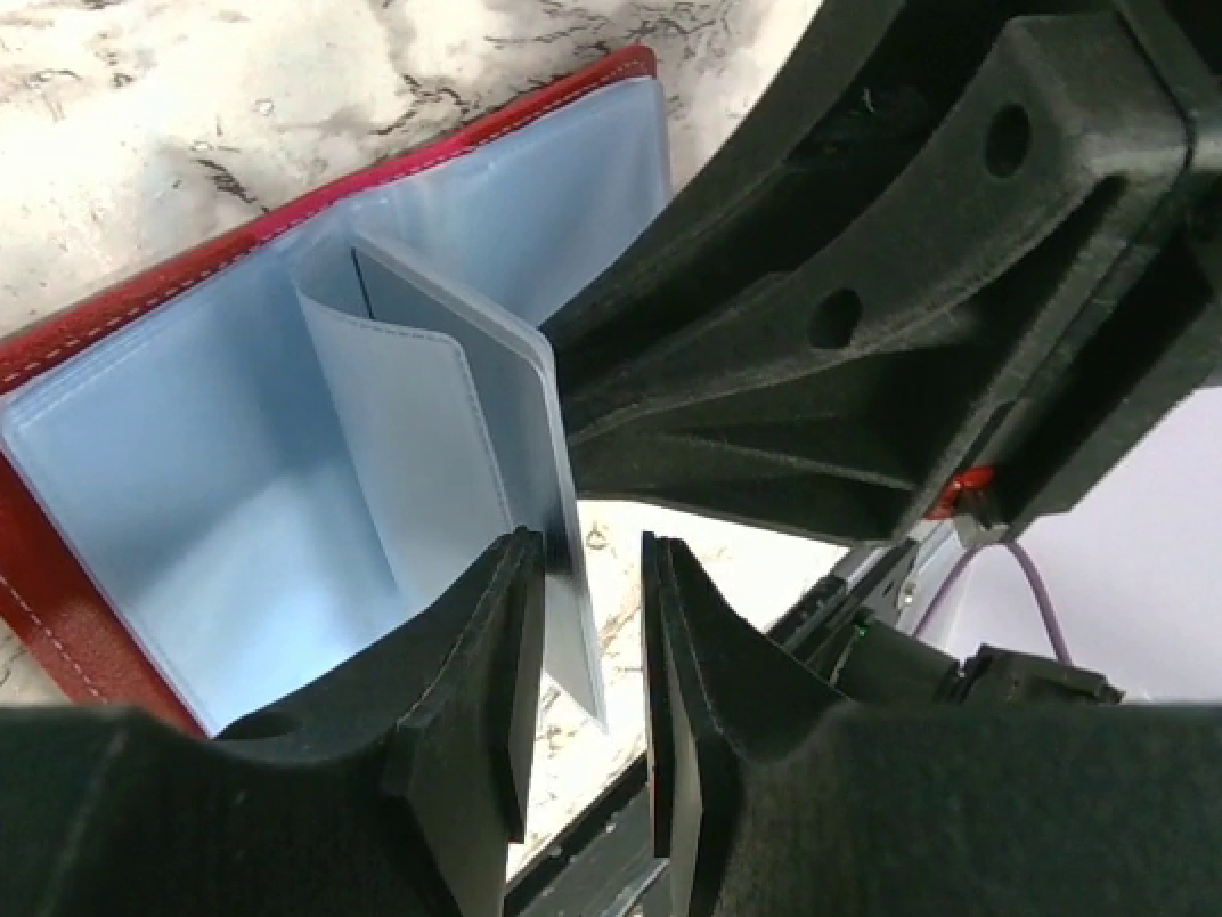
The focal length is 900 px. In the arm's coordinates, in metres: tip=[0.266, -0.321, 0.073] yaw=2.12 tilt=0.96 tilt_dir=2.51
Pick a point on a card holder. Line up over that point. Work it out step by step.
Card holder: pixel (272, 464)
Where the gripper would land: (591, 555)
Error right in the picture: about -0.025 m
Error up in the picture: about 0.012 m
Picture right, in the arm's axes = (cos(yaw), sin(yaw)) = (cos(2.12), sin(2.12)) = (-0.522, 0.853)
Picture up, in the arm's axes = (-sin(yaw), cos(yaw)) = (-0.853, -0.522)
Move = error right * picture right + error up * picture up = -0.025 * (-0.522, 0.853) + 0.012 * (-0.853, -0.522) = (0.003, -0.028) m
Goal = tip + move = (0.266, -0.321) + (0.003, -0.028) = (0.269, -0.349) m
Distance to move = sqrt(0.003^2 + (-0.028)^2) = 0.028 m
Lined up before moving (within 0.02 m)? 0.028 >= 0.02, so no
